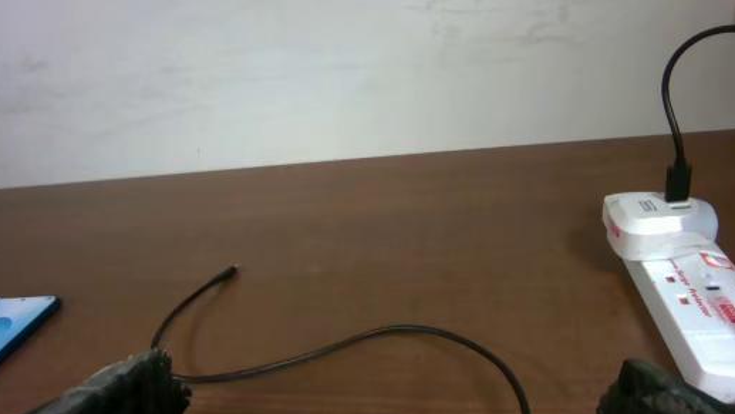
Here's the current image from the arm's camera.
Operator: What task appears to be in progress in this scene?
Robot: Plugging in a charging cable
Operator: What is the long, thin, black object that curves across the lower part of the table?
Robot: It is a cable.
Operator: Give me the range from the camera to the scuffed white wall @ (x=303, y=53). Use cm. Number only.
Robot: 58.2
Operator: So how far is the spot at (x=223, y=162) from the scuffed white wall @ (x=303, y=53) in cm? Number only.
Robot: 20.2
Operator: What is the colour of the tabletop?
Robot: The tabletop is brown.
